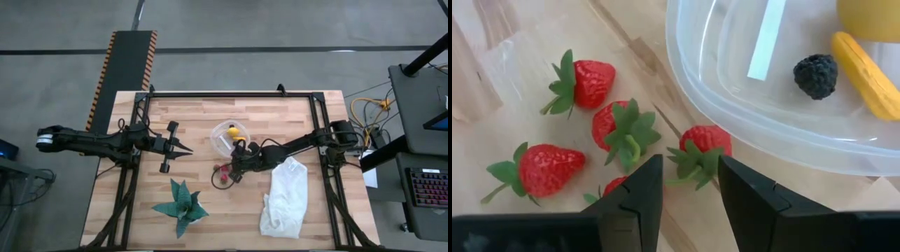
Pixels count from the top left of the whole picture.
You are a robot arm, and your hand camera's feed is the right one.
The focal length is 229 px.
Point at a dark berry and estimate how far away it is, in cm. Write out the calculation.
Location: (816, 75)
Edges: (807, 56), (827, 96)
Size in pixels = sqrt((827 - 807)^2 + (96 - 56)^2) = 45 px
Physical size: about 2.7 cm
Depth = focal length * physical size / size in pixels = 229 * 2.7 / 45 = 13.7 cm
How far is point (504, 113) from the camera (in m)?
0.16
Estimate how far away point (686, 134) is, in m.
0.14
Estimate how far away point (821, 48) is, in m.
0.16
